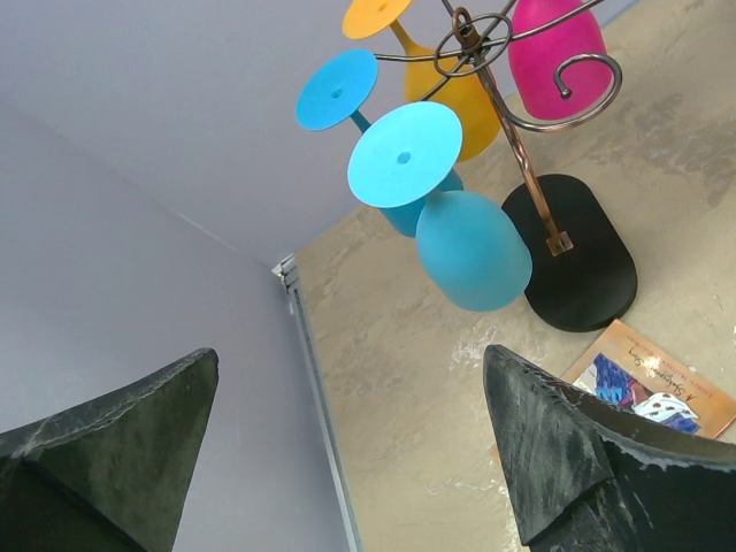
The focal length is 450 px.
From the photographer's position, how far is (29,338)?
0.396 meters

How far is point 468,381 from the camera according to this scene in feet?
1.795

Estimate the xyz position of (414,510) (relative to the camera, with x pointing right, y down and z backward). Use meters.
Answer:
(0.048, 0.268, -0.518)

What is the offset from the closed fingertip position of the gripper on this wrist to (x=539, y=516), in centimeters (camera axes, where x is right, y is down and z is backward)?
(4.6, 2.9, 4.8)

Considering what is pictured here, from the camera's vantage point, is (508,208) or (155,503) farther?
(508,208)

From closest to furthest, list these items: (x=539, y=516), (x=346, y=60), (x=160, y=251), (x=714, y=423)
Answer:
(x=539, y=516) → (x=346, y=60) → (x=714, y=423) → (x=160, y=251)

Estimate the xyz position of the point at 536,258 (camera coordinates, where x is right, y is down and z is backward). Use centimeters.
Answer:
(19.9, -2.7, -54.6)

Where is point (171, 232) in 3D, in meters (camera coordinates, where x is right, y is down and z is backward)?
(-0.302, -0.070, -0.667)

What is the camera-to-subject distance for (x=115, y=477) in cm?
8.7

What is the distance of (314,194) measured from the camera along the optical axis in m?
0.768

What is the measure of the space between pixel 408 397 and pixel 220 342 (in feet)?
0.878

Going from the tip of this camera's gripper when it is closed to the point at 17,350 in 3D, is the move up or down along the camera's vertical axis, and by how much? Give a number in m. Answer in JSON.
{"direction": "down", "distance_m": 0.036}

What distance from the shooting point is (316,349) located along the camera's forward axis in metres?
0.708

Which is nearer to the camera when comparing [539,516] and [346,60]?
[539,516]

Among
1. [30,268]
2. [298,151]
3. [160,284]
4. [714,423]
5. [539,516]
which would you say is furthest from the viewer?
[298,151]

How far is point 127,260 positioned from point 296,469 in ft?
1.133

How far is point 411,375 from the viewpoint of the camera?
59.5 centimetres

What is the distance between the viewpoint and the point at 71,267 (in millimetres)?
478

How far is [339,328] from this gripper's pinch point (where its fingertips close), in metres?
0.556

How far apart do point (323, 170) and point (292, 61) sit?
7.16 inches

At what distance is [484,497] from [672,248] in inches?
13.34

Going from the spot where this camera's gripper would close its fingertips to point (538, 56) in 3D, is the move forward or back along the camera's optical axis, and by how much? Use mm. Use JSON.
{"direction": "forward", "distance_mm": 230}

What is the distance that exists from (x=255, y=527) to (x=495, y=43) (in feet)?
1.690

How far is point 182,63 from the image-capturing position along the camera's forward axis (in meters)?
0.561

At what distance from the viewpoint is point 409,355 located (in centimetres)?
60.8

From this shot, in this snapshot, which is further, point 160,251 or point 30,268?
point 160,251

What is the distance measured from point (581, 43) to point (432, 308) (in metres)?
0.357
